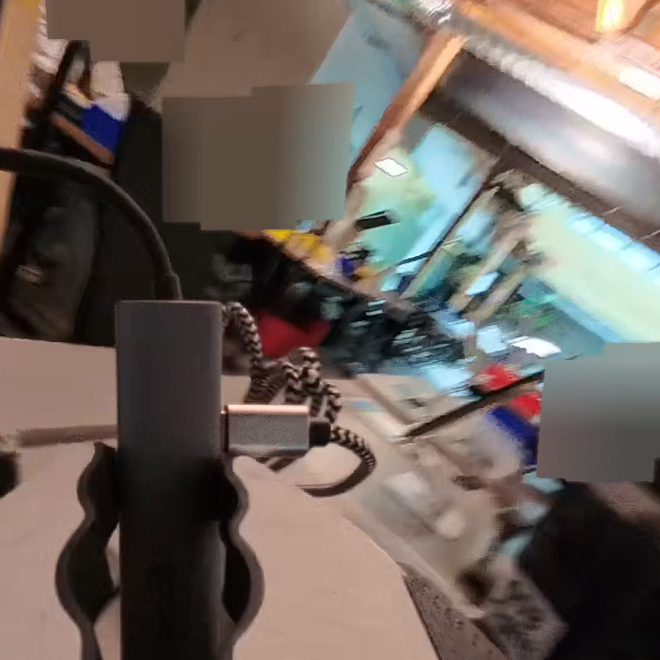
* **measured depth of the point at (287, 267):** 474 cm
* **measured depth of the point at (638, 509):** 24 cm
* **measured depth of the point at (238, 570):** 9 cm
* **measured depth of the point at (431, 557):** 112 cm
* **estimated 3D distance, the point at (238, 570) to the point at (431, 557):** 110 cm
